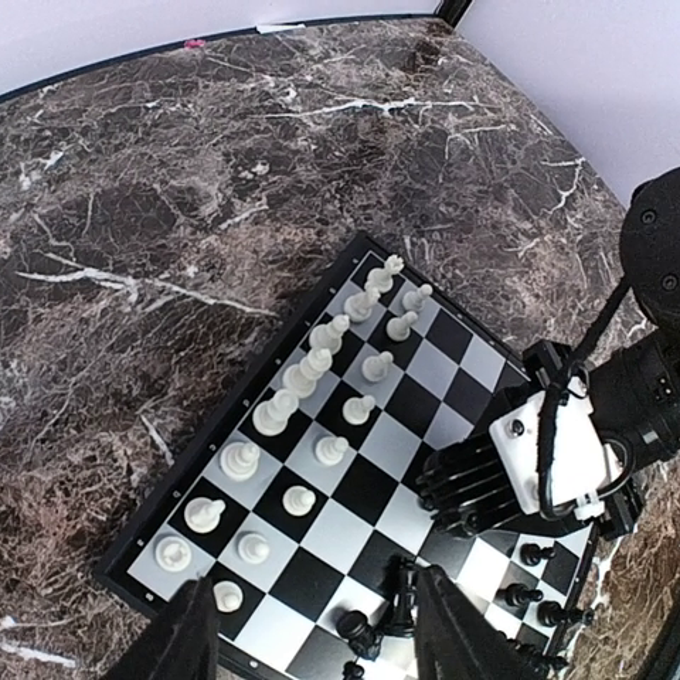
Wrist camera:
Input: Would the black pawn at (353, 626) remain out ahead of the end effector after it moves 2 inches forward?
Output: yes
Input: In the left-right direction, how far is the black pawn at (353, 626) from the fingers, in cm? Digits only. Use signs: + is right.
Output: 2.2
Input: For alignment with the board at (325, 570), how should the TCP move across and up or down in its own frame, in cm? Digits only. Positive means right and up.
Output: (0.8, -12.2)
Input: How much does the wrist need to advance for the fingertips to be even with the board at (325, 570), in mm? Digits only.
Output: 109
